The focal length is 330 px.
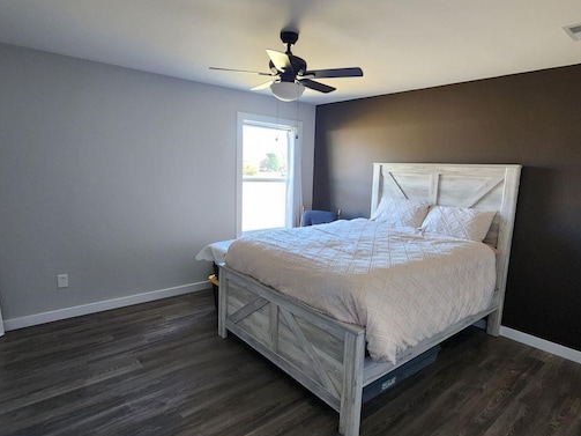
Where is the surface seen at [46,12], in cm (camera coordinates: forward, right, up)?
(227, -159, 136)

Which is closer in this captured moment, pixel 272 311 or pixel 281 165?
pixel 272 311

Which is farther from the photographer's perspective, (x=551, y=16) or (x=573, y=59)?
(x=573, y=59)

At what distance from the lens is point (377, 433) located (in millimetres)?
1976

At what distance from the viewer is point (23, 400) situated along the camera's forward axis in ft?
7.42

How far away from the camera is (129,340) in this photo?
3.01 m

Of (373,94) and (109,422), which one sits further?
(373,94)

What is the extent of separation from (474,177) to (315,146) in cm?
253

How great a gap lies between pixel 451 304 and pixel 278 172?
10.4ft

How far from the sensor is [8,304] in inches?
124

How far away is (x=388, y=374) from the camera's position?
2212 mm

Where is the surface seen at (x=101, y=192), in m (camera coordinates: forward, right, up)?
(3.48, -1.91, 0.26)

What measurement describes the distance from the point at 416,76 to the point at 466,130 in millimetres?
783

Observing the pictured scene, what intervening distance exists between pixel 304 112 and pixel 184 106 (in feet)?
6.04

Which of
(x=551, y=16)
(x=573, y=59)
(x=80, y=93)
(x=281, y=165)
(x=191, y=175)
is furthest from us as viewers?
(x=281, y=165)

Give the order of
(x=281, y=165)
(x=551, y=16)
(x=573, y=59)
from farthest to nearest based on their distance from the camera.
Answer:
(x=281, y=165) → (x=573, y=59) → (x=551, y=16)

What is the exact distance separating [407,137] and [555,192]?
168 cm

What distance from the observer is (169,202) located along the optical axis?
12.8 ft

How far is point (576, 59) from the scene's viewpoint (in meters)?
2.51

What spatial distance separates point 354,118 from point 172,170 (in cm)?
251

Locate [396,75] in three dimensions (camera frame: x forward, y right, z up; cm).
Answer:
(328, 109, 145)

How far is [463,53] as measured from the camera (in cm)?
256

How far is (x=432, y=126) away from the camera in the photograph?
3702 millimetres
